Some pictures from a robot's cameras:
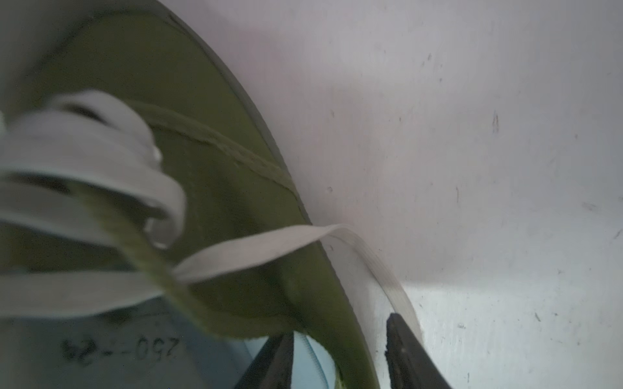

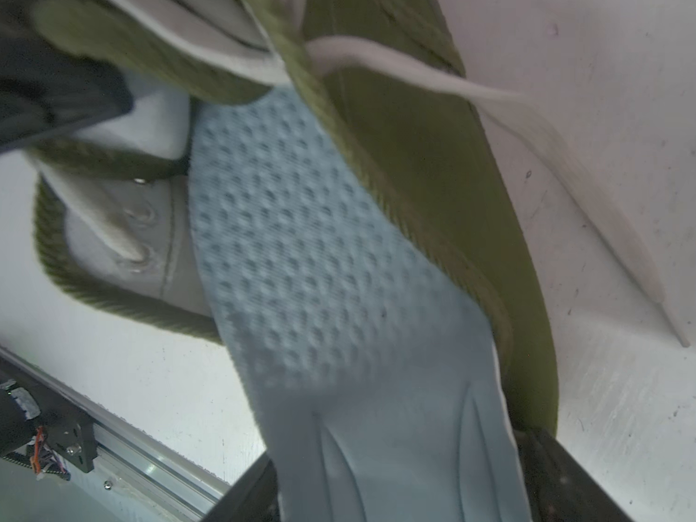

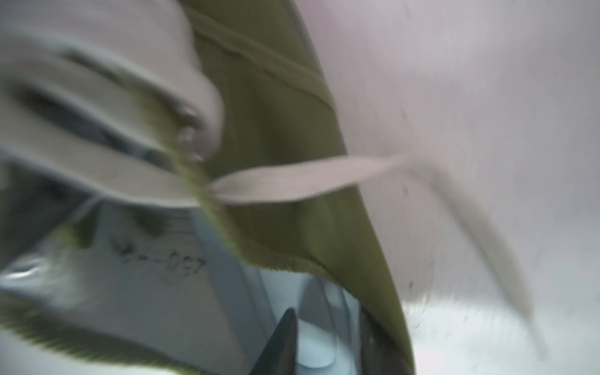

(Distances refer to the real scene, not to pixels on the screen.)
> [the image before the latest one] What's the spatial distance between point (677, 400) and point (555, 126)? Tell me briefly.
~4.4 inches
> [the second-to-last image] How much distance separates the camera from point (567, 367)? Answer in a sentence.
It's roughly 5.0 inches from the lens.
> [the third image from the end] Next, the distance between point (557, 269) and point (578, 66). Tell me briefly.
Close to 4.1 inches.
